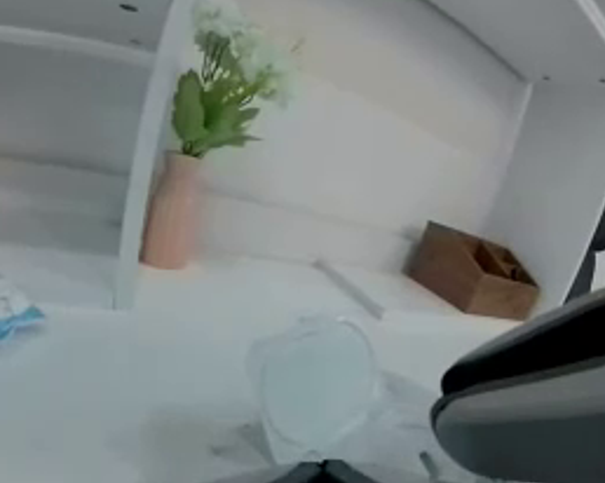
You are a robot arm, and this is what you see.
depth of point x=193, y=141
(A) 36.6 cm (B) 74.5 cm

(A) 36.6 cm

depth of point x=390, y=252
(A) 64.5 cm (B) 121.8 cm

(A) 64.5 cm

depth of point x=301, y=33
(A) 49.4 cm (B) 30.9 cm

(A) 49.4 cm

